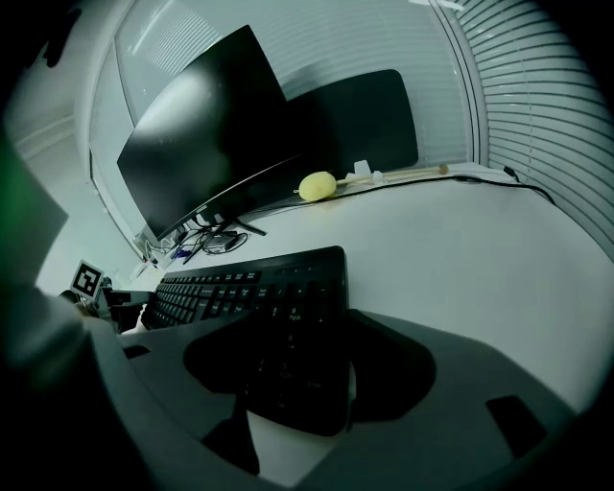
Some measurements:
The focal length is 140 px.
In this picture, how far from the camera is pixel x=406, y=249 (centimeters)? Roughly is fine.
15
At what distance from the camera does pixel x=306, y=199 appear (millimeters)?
336
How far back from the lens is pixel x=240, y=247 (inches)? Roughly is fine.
12
